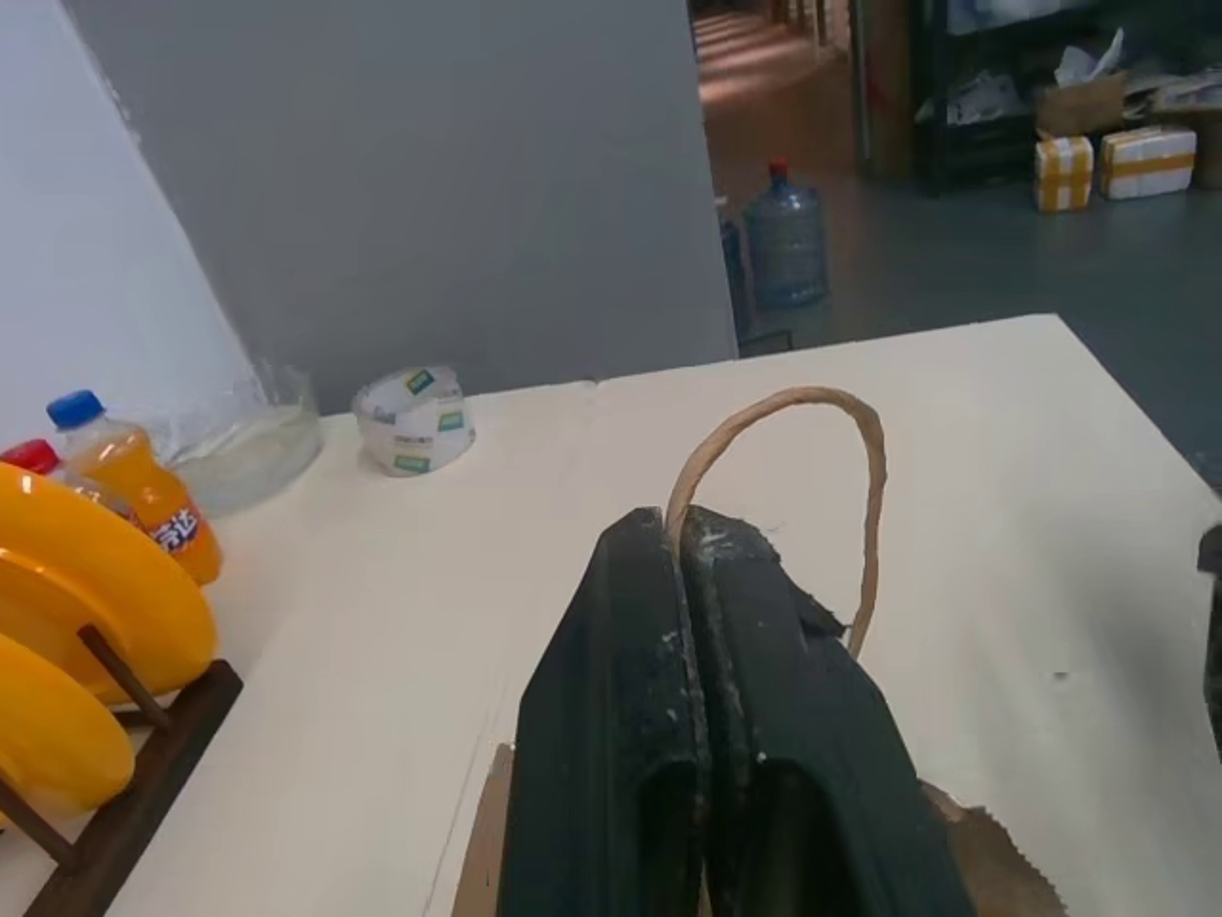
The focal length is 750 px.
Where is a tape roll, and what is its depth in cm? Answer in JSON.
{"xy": [413, 419], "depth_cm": 58.7}
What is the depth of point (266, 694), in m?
0.437
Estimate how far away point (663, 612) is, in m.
0.070
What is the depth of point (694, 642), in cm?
6.9
